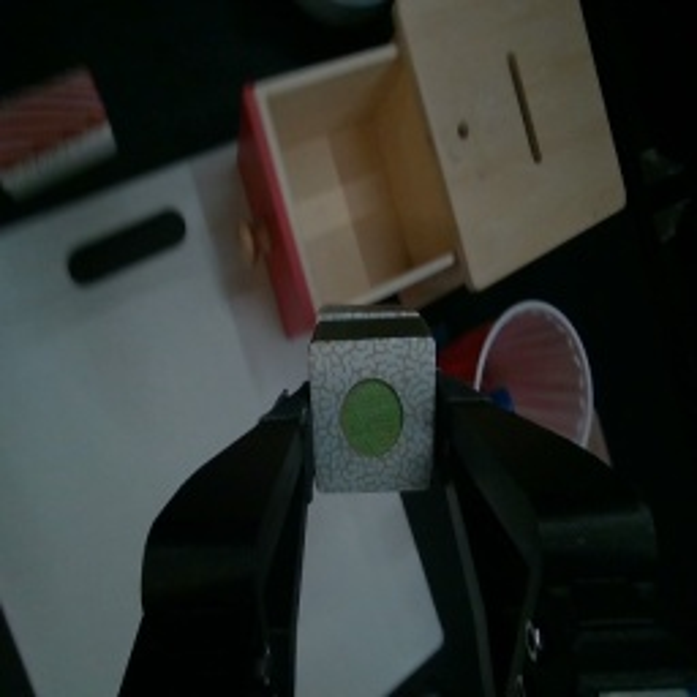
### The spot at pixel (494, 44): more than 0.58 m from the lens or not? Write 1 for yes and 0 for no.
0

